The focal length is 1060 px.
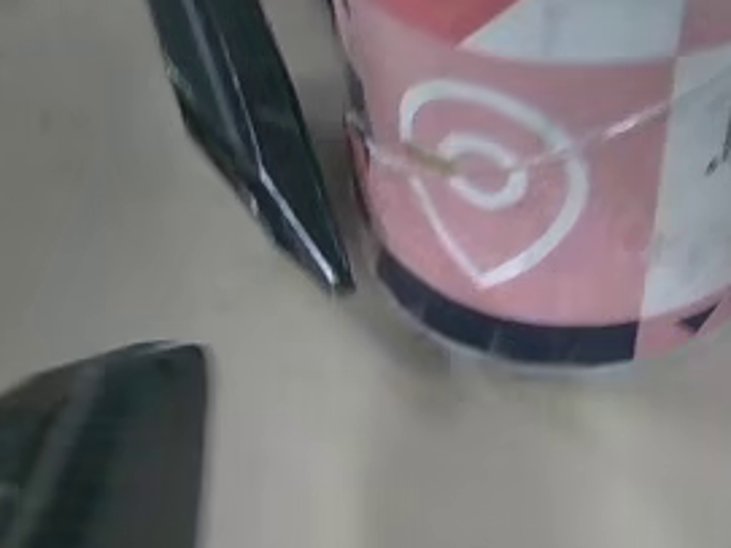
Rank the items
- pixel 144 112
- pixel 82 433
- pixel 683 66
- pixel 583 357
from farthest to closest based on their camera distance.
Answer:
1. pixel 144 112
2. pixel 583 357
3. pixel 683 66
4. pixel 82 433

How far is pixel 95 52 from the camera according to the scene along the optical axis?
0.197 m

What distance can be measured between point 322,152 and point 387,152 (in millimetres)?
46

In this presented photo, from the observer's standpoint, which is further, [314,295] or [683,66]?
[314,295]

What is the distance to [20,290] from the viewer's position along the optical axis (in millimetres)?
157

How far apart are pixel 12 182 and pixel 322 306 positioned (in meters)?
0.059

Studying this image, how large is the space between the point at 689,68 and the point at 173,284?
0.266ft

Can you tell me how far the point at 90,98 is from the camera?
0.188m

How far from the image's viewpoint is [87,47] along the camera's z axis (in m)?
0.199

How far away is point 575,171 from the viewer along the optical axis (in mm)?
116

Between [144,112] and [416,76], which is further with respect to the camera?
[144,112]

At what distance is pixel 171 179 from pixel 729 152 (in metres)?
0.090

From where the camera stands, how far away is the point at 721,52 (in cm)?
10.6

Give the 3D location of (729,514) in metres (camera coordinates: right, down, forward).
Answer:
(0.043, 0.029, 0.122)

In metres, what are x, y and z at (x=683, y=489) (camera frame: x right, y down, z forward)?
(0.039, 0.026, 0.125)

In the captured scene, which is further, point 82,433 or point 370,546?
point 370,546

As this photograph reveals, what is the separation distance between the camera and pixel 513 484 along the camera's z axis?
0.128m

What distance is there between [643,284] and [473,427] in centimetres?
2.8

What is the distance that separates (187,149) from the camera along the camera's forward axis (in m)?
0.176

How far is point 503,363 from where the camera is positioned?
140 mm

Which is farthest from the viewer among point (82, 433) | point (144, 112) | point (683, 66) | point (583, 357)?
point (144, 112)

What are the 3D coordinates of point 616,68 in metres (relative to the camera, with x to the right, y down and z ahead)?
(0.026, -0.021, 0.106)
